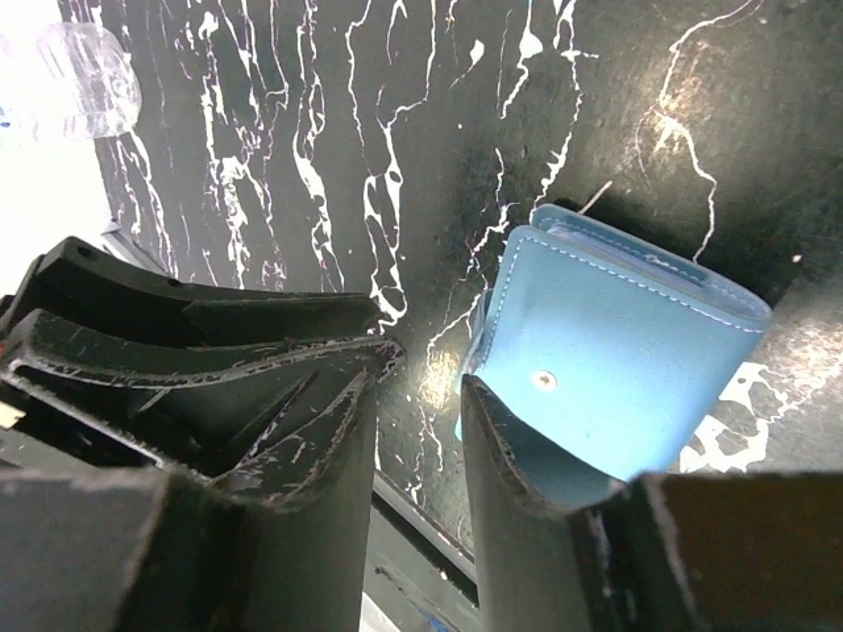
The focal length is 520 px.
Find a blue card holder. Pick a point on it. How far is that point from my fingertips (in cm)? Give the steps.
Where the fingertips would meet: pixel (420, 388), depth ≈ 14.9 cm
Blue card holder: pixel (610, 341), depth ≈ 16.0 cm
Ahead = object depth − fingertip depth = 16.0 − 14.9 = 1.1 cm
Right of the fingertips ≈ 5.9 cm
Down from the fingertips ≈ -1.3 cm
Distance = √(ahead² + right² + down²) = √(1.1² + 5.9² + (-1.3)²) = 6.1 cm
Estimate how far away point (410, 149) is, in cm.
21.4
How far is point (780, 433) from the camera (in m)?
0.157
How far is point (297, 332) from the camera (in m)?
0.218
